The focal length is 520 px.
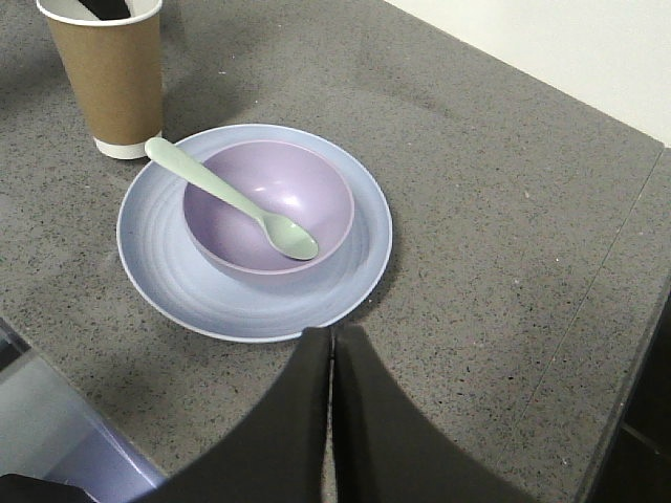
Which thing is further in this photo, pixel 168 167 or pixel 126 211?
pixel 126 211

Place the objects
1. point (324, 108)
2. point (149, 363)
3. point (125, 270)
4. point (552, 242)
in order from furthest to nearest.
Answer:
point (324, 108) > point (552, 242) > point (125, 270) > point (149, 363)

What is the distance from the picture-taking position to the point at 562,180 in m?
0.53

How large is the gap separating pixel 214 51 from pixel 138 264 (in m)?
0.30

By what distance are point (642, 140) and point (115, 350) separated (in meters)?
0.57

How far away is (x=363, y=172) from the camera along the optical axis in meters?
0.47

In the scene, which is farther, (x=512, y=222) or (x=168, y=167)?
(x=512, y=222)

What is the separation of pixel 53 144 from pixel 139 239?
152mm

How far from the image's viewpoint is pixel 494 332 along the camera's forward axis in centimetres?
41.5

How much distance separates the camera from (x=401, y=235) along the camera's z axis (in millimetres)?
464

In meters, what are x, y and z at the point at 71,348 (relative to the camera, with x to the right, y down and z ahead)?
(-0.185, 0.081, 0.365)

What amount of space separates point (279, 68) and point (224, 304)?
12.17 inches

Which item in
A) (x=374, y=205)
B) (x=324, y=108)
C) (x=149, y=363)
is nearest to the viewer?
(x=149, y=363)

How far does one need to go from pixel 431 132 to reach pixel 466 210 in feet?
0.35

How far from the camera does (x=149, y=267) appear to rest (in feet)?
1.30

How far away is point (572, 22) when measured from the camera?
0.57 m

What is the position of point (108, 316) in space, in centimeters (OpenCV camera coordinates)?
(-16.7, 6.2, 38.3)

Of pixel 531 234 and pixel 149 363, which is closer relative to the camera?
pixel 149 363

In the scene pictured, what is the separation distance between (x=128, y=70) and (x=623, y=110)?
52.3 centimetres

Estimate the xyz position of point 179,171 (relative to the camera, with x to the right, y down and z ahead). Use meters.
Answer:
(-0.116, -0.046, 0.385)

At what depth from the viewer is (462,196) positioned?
1.645 feet

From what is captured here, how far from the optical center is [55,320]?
0.38 m

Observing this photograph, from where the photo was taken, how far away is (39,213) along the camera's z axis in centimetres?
43.0
